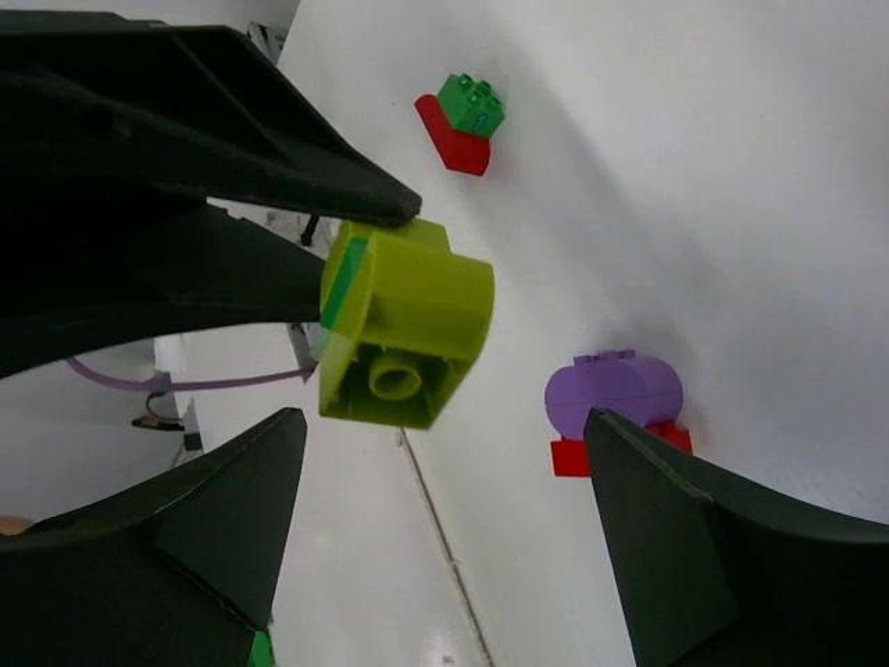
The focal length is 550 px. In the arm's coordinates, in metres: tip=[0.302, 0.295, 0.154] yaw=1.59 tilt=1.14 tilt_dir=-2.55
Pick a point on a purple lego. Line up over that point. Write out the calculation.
Purple lego: at (628, 382)
Where the gripper would land: (444, 419)
Error right in the picture ~ -0.026 m (measured parallel to the ground, though from here the point appears right of the landing spot)
Error up in the picture ~ 0.001 m
Picture right, in the arm's axes = (cos(yaw), sin(yaw)) = (cos(1.59), sin(1.59)) = (-0.019, 1.000)
Picture up, in the arm's axes = (-sin(yaw), cos(yaw)) = (-1.000, -0.019)
Move = error right * picture right + error up * picture up = -0.026 * (-0.019, 1.000) + 0.001 * (-1.000, -0.019) = (-0.001, -0.026) m
Target = tip + move = (0.302, 0.295) + (-0.001, -0.026) = (0.301, 0.269) m
Distance to move = sqrt((-0.001)**2 + (-0.026)**2) = 0.026 m
Lined up before moving (within 0.02 m)? 0.026 >= 0.02, so no
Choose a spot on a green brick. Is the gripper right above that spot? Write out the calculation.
Green brick: at (470, 104)
Where the gripper would land: (444, 419)
Error right in the picture ~ -0.130 m (measured parallel to the ground, though from here the point appears right of the landing spot)
Error up in the picture ~ 0.168 m
Picture right, in the arm's axes = (cos(yaw), sin(yaw)) = (cos(1.59), sin(1.59)) = (-0.019, 1.000)
Picture up, in the arm's axes = (-sin(yaw), cos(yaw)) = (-1.000, -0.019)
Move = error right * picture right + error up * picture up = -0.130 * (-0.019, 1.000) + 0.168 * (-1.000, -0.019) = (-0.166, -0.133) m
Target = tip + move = (0.302, 0.295) + (-0.166, -0.133) = (0.136, 0.162) m
Distance to move = sqrt((-0.166)**2 + (-0.133)**2) = 0.213 m
Lined up (within 0.02 m)? 0.213 >= 0.02, so no
